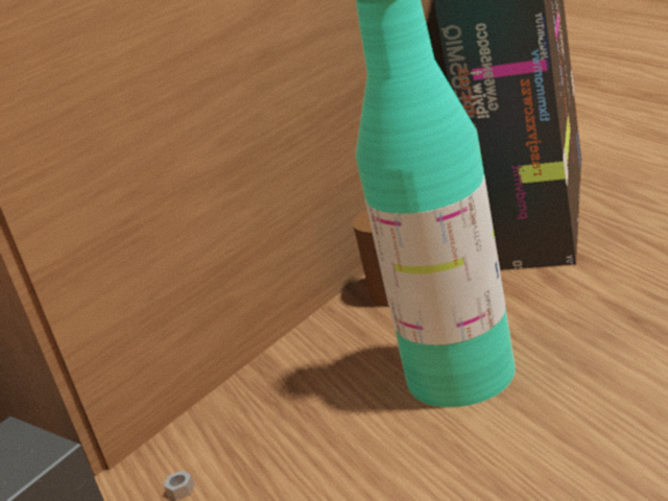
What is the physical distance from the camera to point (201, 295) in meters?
0.556

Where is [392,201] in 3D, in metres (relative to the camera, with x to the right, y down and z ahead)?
(0.028, -0.023, 0.459)

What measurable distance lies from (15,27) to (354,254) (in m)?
0.279

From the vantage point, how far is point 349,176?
633mm

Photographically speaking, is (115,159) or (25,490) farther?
(115,159)

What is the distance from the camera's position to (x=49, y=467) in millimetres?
453

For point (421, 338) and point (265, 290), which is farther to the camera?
point (265, 290)

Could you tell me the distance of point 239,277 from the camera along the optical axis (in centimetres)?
57.5

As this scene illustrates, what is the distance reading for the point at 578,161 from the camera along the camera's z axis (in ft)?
2.323

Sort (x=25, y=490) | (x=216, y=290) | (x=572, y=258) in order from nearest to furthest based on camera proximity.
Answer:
(x=25, y=490)
(x=216, y=290)
(x=572, y=258)

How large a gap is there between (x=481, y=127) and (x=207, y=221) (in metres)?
0.172

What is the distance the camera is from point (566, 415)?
19.00 inches

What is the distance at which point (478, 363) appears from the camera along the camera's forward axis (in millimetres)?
497

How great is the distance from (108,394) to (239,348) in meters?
0.094

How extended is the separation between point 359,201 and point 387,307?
3.02 inches

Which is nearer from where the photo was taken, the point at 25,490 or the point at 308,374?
the point at 25,490

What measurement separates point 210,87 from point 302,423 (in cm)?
19.1

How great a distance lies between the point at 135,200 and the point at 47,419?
0.431 ft

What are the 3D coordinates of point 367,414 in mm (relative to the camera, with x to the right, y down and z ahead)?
(18, 88, 519)

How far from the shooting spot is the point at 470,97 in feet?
1.873

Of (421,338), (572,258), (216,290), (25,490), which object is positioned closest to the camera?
(25,490)

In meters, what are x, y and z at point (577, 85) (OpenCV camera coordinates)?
(0.224, -0.152, 0.891)

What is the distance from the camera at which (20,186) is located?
46.1 cm
